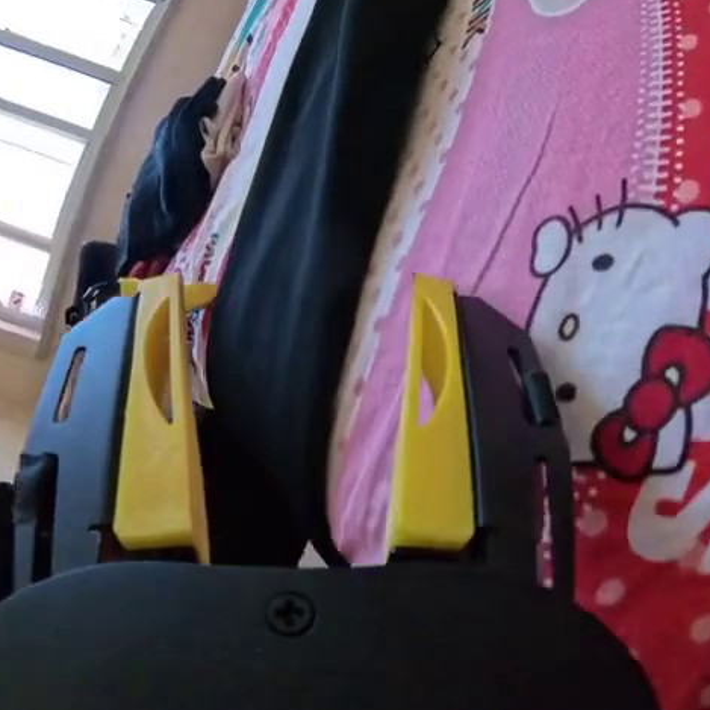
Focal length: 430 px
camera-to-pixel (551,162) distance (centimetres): 13.0
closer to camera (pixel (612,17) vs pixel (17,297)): pixel (612,17)
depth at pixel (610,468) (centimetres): 9.5
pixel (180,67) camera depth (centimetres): 124.9
